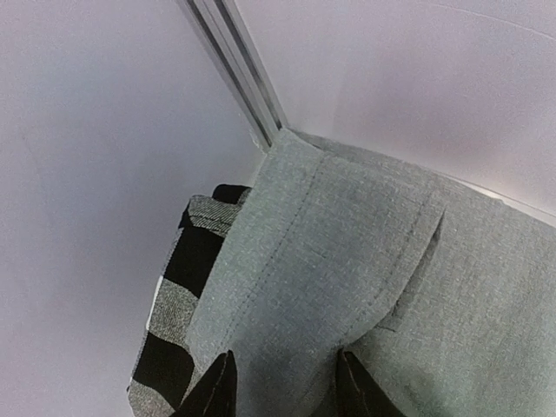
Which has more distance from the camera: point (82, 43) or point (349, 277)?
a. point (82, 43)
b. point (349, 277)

a.

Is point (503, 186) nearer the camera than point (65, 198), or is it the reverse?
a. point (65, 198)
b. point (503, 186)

a.

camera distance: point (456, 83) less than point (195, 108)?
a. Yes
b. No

a.

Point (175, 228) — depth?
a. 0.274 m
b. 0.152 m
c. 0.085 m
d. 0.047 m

a.

